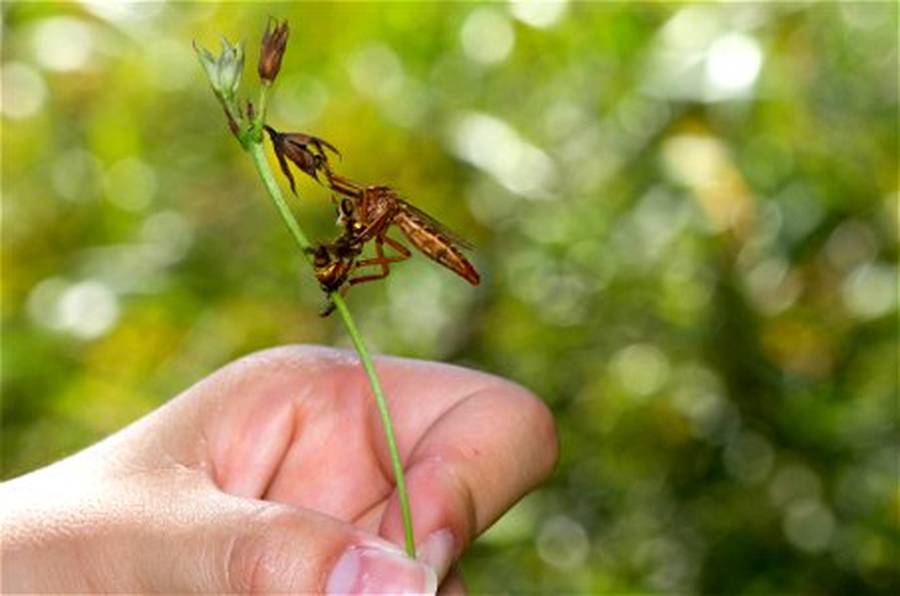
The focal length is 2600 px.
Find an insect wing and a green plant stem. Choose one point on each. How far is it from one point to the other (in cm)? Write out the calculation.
Insect wing: pixel (434, 225), depth ≈ 36.1 cm
Green plant stem: pixel (354, 340), depth ≈ 34.6 cm
Gap in the image plane ≈ 1.9 cm
Depth gap = 36.1 − 34.6 = 1.5 cm
Total distance = √(gap in the image plane² + depth gap²) = √(1.9² + 1.5²) = 2.4 cm
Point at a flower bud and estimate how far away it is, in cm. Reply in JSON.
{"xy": [273, 50], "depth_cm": 33.7}
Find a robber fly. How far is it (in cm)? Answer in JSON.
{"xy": [402, 215], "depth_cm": 36.0}
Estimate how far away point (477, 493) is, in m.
0.407
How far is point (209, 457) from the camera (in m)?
0.409
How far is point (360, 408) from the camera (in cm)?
43.0
